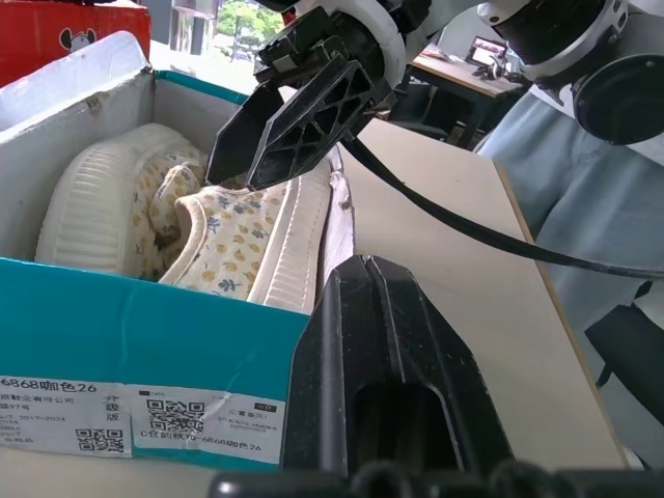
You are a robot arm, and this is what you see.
which farther the spot at pixel x=18, y=201 vs the spot at pixel x=171, y=90: The spot at pixel x=171, y=90
farther of the spot at pixel x=194, y=369 and the spot at pixel x=272, y=209: The spot at pixel x=272, y=209
the white label near x=136, y=416 camera distance: 0.14 meters
distance from camera to the spot at pixel x=143, y=81: 0.24 meters
distance from the white label near x=136, y=416 to the spot at pixel x=585, y=448: 0.24 meters
depth to the spot at pixel x=585, y=448: 0.23 meters
depth reading for the spot at pixel x=254, y=277: 0.17 meters
